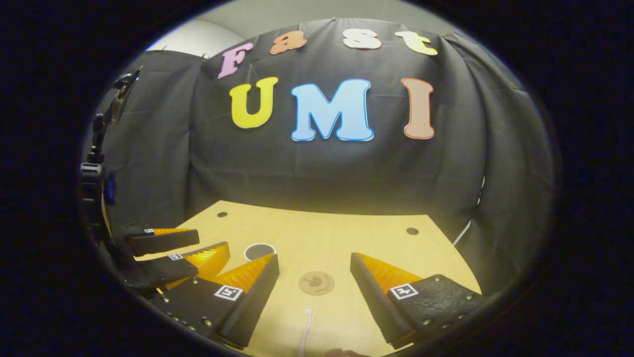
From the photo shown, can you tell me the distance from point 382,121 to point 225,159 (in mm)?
811

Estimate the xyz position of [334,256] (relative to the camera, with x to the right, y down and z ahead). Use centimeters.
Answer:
(4.5, 22.0, 38.2)

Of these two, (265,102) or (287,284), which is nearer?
(287,284)

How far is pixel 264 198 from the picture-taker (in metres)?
0.78

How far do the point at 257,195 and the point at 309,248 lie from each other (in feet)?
1.58

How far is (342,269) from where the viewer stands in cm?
32.9

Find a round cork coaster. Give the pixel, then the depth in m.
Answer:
(317, 282), 0.285 m

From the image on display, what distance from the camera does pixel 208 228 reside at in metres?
0.47

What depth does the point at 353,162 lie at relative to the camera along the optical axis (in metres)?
0.63

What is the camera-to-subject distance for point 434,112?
470mm

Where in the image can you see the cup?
(259, 252)

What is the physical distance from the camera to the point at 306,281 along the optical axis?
28.8 cm

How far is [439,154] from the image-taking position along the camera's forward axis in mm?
519

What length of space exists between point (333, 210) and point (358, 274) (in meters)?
0.61

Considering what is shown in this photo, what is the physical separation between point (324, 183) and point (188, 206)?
952 mm

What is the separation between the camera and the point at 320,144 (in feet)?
2.12

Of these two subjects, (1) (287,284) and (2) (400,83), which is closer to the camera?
(1) (287,284)

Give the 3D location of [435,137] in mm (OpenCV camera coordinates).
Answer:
(495, -217, 504)

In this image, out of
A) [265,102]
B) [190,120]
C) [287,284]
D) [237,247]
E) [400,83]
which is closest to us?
[287,284]

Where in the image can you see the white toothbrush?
[303, 338]
